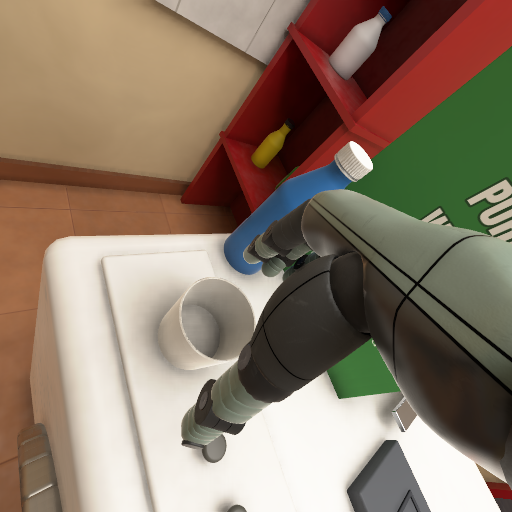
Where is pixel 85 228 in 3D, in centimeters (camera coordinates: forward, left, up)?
(116.2, 73.2, 11.8)

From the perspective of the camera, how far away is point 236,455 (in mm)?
269

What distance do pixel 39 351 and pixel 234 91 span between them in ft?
3.601

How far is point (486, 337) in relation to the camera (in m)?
0.054

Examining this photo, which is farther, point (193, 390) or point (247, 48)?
point (247, 48)

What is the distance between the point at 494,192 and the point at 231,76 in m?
1.056

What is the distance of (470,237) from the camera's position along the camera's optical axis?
69 mm

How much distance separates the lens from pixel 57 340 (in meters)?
0.252

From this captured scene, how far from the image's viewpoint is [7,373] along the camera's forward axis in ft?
2.696

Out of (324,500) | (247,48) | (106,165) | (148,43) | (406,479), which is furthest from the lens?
(106,165)

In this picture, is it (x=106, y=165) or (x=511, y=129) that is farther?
(x=106, y=165)

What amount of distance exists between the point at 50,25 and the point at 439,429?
1.100 metres

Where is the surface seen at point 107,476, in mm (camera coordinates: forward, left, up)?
(217, 119, -177)

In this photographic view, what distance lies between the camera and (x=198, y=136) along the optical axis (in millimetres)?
1251

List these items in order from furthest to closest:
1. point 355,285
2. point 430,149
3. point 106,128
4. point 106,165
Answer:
point 106,165 → point 106,128 → point 430,149 → point 355,285

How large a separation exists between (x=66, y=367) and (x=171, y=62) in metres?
1.019

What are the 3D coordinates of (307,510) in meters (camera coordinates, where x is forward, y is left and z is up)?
(0.297, -0.057, -0.279)

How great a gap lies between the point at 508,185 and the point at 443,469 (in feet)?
1.617

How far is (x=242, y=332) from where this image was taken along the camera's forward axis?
0.278 meters

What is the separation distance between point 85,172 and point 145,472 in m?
1.270

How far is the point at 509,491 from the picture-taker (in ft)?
5.939

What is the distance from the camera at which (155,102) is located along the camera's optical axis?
3.361 feet

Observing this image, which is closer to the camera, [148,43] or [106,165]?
[148,43]
